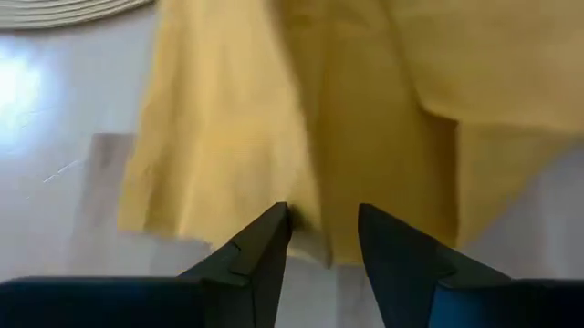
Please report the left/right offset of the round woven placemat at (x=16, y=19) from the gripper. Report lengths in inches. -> 7.1 in left
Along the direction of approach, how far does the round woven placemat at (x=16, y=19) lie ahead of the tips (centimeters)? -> Roughly 10.3 cm
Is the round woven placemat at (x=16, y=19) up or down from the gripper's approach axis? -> Up
